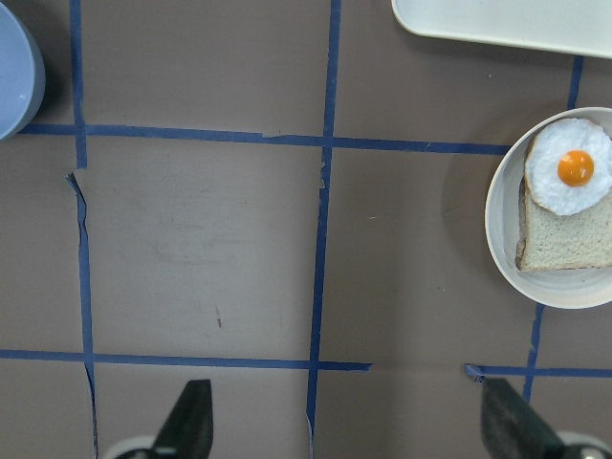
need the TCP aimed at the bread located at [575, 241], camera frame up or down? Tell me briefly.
Should be up.
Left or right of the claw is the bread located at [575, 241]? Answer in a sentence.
It's right for the bread located at [575, 241].
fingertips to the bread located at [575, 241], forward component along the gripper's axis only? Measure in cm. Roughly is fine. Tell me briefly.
The bread located at [575, 241]: 29 cm.
